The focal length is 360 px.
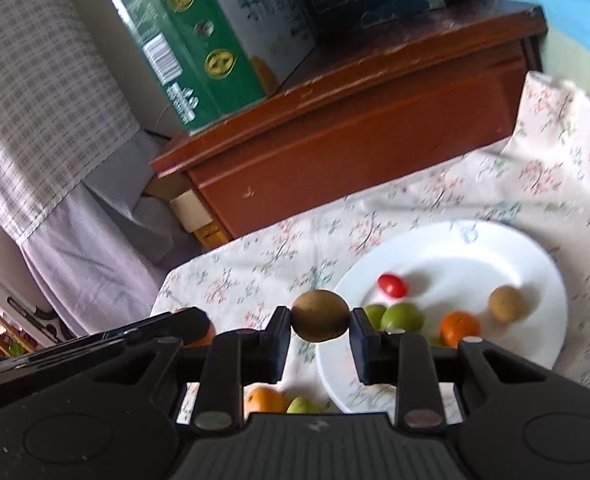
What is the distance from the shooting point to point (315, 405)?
0.249 meters

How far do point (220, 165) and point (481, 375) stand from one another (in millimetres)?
396

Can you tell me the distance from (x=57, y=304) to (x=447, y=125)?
2.574ft

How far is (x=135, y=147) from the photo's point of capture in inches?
25.79

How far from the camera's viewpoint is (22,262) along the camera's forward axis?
2.075 ft

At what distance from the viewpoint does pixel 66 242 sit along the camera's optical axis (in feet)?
1.862

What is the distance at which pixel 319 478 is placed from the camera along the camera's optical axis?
44 mm

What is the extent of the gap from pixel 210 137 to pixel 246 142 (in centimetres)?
4.3

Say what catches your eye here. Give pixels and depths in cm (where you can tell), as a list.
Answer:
- red cherry tomato (391, 284): 29.0 cm
- checked curtain (16, 67)
- white plate (527, 263): 24.1 cm
- brown kiwi-like fruit (321, 315): 13.9 cm
- green fruit (300, 405): 24.5 cm
- brown round fruit (506, 304): 21.5 cm

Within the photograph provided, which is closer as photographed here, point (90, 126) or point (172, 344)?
point (172, 344)

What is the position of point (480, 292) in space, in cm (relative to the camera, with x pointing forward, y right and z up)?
(25.7, 14.8, -4.3)

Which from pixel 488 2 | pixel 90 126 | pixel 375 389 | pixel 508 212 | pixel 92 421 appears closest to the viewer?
pixel 92 421

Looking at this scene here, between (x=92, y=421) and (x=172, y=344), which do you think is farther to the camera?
(x=172, y=344)

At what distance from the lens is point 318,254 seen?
40.1 cm

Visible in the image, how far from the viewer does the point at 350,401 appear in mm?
236

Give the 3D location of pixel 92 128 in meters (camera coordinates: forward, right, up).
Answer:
(0.554, -0.375, 0.199)

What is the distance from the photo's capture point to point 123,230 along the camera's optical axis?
1.934 feet

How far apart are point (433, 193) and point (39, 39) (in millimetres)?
712
